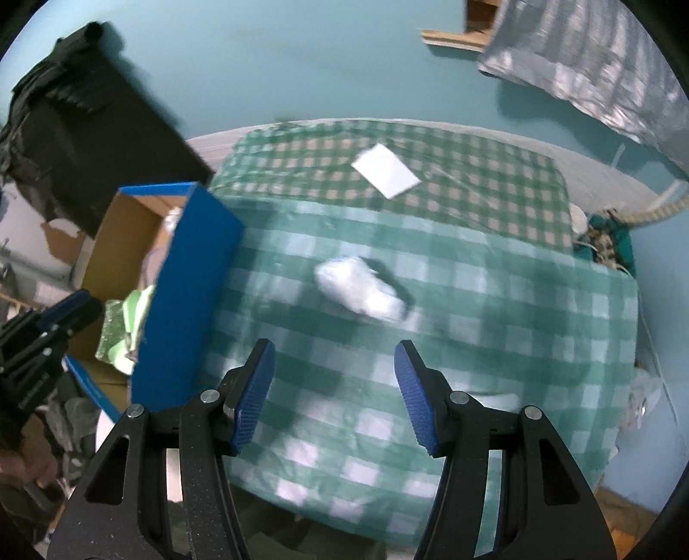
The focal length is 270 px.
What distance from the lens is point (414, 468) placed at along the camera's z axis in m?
0.225

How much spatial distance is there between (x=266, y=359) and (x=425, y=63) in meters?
0.757

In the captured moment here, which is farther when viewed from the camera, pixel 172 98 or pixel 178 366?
pixel 172 98

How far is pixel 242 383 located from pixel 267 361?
2.4cm

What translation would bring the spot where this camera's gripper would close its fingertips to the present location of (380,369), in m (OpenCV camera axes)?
(0.049, 0.060, 0.140)

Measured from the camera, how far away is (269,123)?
33.52 inches

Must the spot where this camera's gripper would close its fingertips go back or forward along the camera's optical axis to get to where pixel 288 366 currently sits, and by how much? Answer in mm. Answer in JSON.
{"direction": "forward", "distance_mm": 163}

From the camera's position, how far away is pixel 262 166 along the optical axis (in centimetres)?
85.7

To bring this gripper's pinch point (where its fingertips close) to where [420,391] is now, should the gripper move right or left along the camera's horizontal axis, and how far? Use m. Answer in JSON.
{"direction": "right", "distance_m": 0.029}

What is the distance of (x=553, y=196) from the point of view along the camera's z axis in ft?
1.849

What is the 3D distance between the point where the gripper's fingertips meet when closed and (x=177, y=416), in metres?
0.081

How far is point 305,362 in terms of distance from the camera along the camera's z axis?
289mm

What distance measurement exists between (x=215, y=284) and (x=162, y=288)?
0.095m

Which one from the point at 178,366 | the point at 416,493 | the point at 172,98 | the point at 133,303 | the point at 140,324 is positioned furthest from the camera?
the point at 172,98

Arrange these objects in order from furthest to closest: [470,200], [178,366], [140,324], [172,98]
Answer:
1. [172,98]
2. [470,200]
3. [140,324]
4. [178,366]

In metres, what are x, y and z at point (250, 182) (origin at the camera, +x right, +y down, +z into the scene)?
(-0.284, -0.329, 0.841)

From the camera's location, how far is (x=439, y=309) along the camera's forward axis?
27.4cm

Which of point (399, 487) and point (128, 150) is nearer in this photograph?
point (399, 487)

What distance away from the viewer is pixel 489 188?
2.127 ft

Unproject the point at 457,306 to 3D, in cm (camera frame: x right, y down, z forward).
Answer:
(13.6, 3.1, 27.0)

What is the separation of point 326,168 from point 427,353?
0.700m

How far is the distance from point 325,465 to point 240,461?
114mm

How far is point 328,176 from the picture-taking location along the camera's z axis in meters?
0.789

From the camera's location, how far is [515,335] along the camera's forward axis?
243 mm

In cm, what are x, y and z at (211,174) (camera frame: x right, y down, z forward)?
(-64.0, -54.5, 121.6)

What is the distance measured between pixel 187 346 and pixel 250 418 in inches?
10.56

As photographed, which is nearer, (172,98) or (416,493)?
(416,493)
